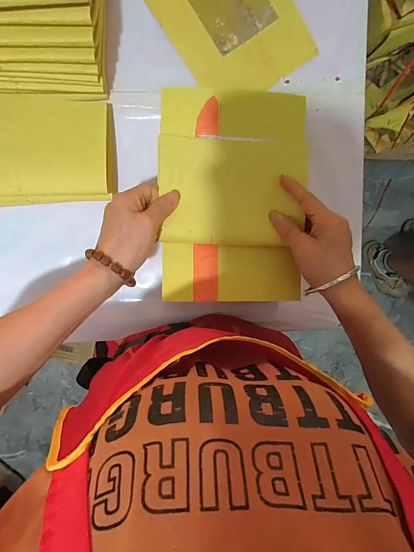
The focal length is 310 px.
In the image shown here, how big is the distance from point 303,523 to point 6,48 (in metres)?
0.458

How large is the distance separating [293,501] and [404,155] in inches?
60.07

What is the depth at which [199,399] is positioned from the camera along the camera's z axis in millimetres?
178

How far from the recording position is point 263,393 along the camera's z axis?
18.9cm

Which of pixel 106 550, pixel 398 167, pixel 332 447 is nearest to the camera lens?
pixel 106 550

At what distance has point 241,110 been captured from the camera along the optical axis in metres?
0.333

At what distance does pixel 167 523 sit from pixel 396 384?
0.875ft

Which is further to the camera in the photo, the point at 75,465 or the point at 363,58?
the point at 363,58

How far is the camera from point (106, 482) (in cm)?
15.1

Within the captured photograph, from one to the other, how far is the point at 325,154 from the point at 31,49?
14.73 inches

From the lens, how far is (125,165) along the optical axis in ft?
1.367

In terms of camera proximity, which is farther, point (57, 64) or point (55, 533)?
point (57, 64)

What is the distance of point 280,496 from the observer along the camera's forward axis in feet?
0.486

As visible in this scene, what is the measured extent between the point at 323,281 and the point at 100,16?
377mm

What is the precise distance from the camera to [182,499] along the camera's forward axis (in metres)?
0.142

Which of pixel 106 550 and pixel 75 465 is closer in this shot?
pixel 106 550

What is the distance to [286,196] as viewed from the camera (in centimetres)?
34.3

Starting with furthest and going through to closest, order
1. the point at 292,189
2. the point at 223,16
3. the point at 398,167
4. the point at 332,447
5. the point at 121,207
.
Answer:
the point at 398,167 > the point at 223,16 > the point at 292,189 > the point at 121,207 > the point at 332,447

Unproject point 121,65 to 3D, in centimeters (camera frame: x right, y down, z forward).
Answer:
(-10.8, -26.7, 39.9)

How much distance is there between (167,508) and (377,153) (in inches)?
55.07

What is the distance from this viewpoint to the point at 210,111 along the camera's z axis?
0.337 metres

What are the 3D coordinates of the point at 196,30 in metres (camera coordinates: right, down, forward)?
(-0.014, -0.310, 0.397)

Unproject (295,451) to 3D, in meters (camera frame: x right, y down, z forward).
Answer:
(0.046, 0.092, 0.165)
